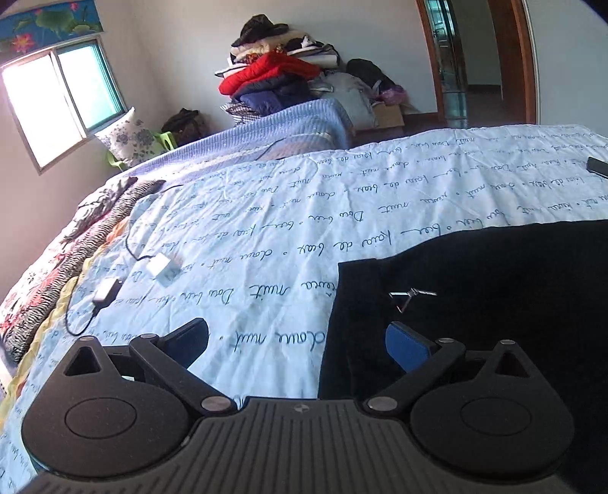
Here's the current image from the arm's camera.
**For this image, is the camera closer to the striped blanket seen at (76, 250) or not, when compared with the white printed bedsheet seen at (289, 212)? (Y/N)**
N

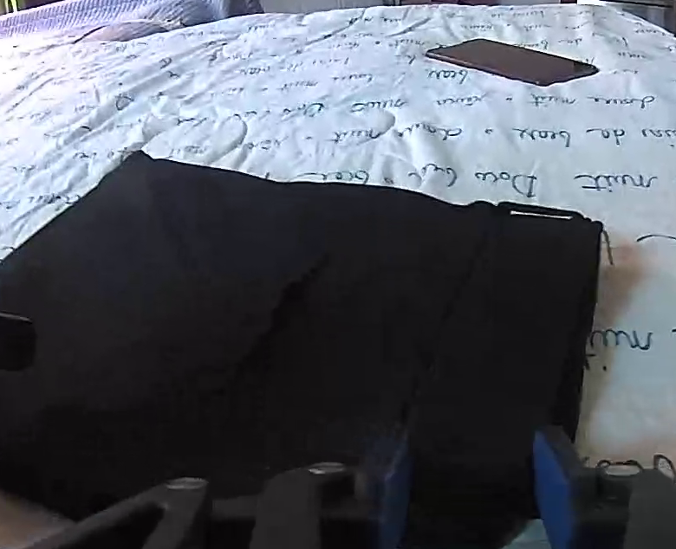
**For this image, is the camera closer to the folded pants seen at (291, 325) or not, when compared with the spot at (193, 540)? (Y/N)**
N

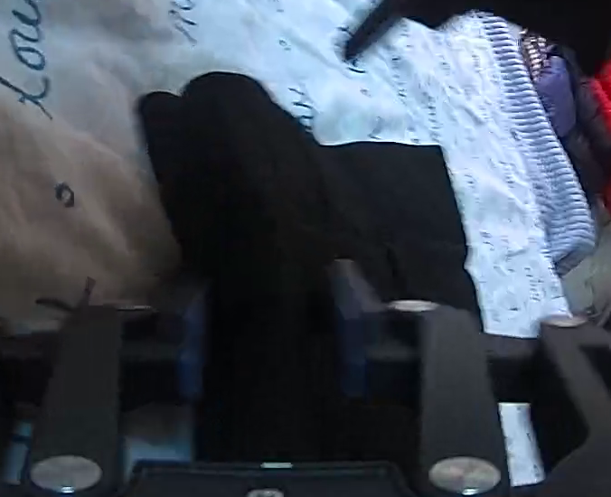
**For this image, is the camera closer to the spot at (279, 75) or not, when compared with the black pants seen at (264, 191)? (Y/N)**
N

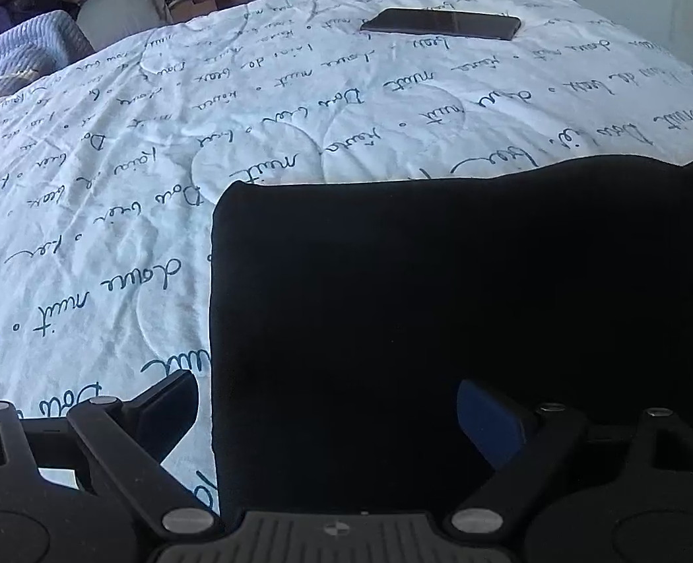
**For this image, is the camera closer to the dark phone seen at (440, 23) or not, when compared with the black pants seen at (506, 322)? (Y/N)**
N

